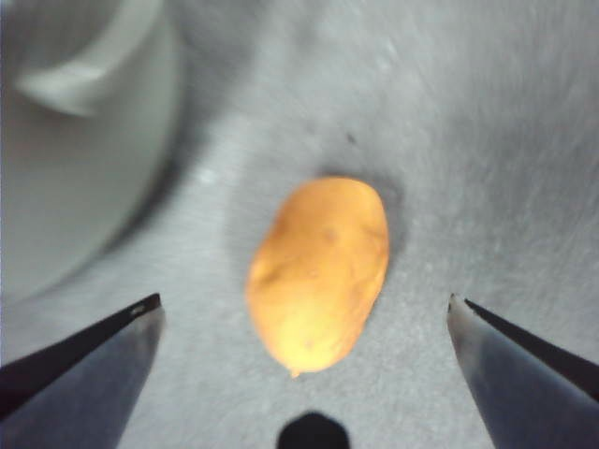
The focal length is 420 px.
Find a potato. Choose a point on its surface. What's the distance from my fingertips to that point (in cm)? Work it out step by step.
Where the fingertips would meet: at (306, 304), depth ~ 13.4 cm
Potato: at (319, 270), depth ~ 18.3 cm
Forward = object depth - fingertip depth = 18.3 - 13.4 = 4.9 cm
Right of the fingertips ~ 0.6 cm
Down from the fingertips ~ -0.5 cm
Straight-line distance = sqrt(forward**2 + right**2 + down**2) = sqrt(4.9**2 + 0.6**2 + (-0.5)**2) = 5.0 cm
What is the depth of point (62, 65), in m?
0.14
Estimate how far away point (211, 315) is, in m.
0.24
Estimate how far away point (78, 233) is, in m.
0.20
